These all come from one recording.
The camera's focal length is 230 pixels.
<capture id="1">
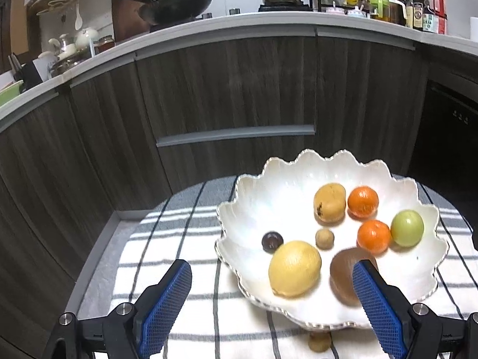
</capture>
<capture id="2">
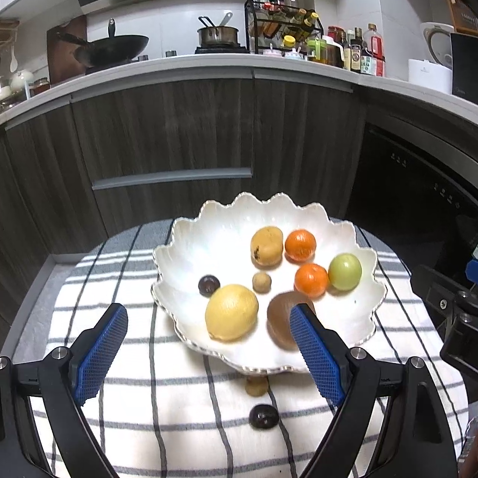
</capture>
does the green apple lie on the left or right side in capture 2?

Right

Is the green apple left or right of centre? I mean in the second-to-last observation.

Right

